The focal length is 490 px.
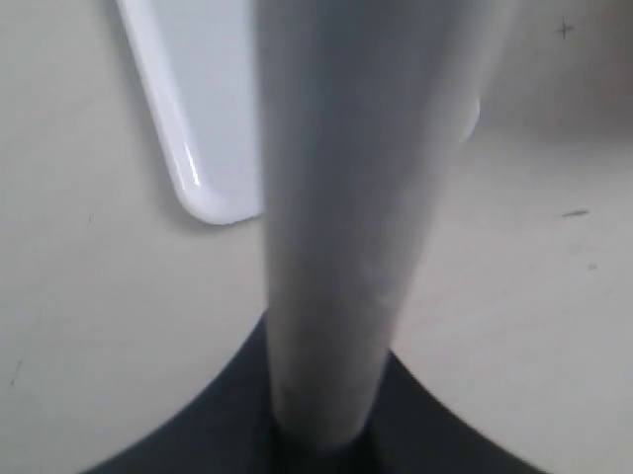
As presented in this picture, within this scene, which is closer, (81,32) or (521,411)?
(521,411)

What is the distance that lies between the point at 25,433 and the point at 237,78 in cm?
29.0

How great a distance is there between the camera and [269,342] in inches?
3.78

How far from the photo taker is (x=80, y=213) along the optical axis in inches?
13.42

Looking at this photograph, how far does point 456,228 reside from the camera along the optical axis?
0.305 meters

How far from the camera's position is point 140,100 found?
0.334 meters

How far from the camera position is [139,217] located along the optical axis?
1.099 ft

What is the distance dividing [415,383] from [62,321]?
0.327m

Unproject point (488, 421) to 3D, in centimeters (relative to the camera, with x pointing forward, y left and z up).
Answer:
(30.1, -10.6, -12.7)

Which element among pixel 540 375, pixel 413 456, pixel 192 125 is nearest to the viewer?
pixel 413 456

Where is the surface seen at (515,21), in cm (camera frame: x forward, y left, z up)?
(29.9, -12.2, 11.8)

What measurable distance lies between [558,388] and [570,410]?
14 mm

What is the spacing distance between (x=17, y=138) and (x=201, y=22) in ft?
0.510

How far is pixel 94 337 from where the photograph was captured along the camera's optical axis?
1.114 feet

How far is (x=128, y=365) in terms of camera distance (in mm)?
336

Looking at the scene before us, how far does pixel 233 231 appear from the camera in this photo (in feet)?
1.066

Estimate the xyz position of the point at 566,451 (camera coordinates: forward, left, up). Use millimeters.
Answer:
(294, -151, -142)

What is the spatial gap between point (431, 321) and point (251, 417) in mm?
252

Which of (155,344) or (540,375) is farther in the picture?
(155,344)

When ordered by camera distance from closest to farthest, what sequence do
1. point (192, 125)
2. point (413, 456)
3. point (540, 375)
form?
point (413, 456) < point (540, 375) < point (192, 125)

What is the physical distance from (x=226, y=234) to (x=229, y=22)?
14.0 centimetres

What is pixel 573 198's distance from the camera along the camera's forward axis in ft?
0.967
